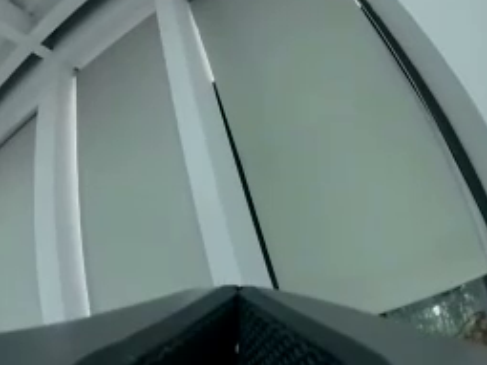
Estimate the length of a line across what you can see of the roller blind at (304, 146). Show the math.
True span ≈ 67.4 cm
Edge pixels: (245, 174), (415, 96)
Span in the image = √((415 - 245)² + (174 - 96)²) = 187 px
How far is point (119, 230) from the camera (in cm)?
116.0
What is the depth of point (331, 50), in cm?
106.2
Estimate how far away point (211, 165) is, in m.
0.88
